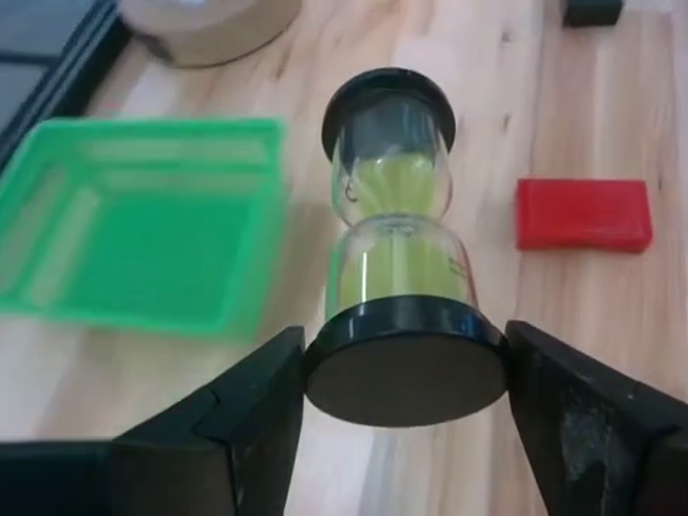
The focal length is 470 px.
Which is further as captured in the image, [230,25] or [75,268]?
[230,25]

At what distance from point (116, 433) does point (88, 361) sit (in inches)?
1.84

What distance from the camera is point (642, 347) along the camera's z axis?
0.667 feet

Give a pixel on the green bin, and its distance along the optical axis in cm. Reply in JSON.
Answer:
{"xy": [122, 215], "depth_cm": 30.1}

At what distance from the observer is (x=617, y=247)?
21.8cm

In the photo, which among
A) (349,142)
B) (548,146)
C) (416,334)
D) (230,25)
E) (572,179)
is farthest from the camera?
(230,25)

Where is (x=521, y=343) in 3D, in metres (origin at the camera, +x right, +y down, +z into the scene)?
(0.037, 0.018, 0.094)

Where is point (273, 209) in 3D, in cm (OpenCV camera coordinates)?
(-3.6, -2.5, 24.1)

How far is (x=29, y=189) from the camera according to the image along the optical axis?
26.2cm

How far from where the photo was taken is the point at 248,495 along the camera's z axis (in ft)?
0.220

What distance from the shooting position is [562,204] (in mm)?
227

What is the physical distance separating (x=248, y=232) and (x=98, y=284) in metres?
0.126

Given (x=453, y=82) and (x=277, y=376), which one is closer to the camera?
(x=277, y=376)

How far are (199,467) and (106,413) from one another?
227 mm

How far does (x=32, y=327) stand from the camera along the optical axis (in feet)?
0.916

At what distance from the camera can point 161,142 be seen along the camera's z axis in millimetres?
262

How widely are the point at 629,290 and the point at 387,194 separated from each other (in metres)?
0.164

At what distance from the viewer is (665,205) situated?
23.2cm

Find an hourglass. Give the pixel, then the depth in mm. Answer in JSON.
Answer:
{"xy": [393, 215], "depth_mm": 109}
